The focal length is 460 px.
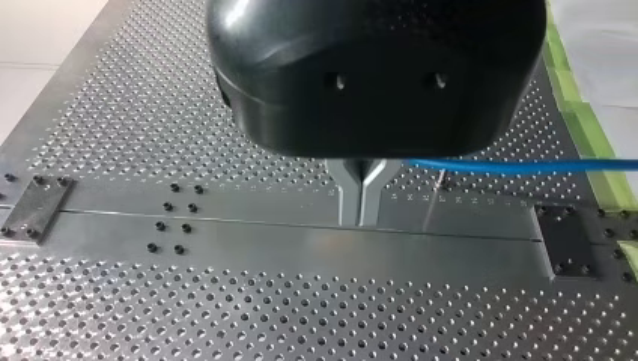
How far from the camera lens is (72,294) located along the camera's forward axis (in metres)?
0.482

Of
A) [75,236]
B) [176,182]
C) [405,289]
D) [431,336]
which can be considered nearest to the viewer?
[431,336]

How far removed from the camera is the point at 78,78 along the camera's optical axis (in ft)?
2.356

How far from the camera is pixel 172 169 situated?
600 millimetres

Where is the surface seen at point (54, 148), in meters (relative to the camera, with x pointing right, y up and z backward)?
(-0.364, 0.063, -0.620)

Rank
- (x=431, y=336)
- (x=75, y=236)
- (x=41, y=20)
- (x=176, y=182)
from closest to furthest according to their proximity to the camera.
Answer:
(x=431, y=336), (x=75, y=236), (x=176, y=182), (x=41, y=20)

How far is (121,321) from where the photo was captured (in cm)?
46.3

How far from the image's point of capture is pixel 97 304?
47.5 centimetres

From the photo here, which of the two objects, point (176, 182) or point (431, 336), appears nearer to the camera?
point (431, 336)

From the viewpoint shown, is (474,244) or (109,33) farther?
(109,33)

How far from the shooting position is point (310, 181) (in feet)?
1.939

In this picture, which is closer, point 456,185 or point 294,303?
point 294,303

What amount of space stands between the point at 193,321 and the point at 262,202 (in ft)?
0.545

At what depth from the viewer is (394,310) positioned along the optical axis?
0.476 metres

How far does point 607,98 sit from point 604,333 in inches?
16.36

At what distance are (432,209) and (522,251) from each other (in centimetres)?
11.2

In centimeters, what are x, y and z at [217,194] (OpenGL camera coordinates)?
(-13.4, 0.0, -57.2)

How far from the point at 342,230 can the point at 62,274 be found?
0.311 meters

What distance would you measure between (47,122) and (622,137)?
819 mm

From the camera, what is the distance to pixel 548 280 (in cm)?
50.3

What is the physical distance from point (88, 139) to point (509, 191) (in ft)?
1.863

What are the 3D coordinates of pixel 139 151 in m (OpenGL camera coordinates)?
(-0.250, 0.059, -0.620)

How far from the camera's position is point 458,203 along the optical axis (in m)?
0.571
